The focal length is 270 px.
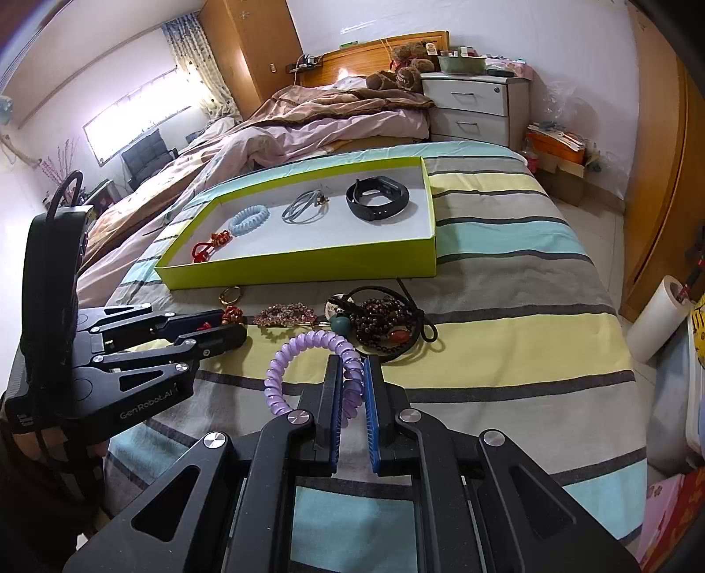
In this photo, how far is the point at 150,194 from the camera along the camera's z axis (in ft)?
3.306

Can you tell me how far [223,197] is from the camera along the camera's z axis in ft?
1.094

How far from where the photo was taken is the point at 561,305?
0.459 feet

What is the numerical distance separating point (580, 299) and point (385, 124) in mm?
1008

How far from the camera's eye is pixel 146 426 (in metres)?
0.149

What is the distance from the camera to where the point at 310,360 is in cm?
16.4

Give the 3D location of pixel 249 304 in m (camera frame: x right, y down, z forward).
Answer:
(-0.082, 0.007, 0.212)

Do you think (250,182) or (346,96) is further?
(346,96)

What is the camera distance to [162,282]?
27.7cm

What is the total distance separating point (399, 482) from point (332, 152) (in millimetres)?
980

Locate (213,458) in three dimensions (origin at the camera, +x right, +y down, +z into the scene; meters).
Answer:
(-0.035, 0.042, 0.054)

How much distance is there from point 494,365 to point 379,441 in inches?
3.80

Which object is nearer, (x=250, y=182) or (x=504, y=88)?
(x=250, y=182)

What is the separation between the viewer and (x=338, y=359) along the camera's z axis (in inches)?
4.48

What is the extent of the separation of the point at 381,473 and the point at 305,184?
30.9 centimetres

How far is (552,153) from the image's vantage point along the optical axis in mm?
852

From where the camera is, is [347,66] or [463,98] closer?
[463,98]

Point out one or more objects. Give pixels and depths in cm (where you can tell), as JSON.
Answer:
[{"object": "purple coil band", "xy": [304, 353]}, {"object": "lime-green tray", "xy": [309, 267], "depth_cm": 19.7}]
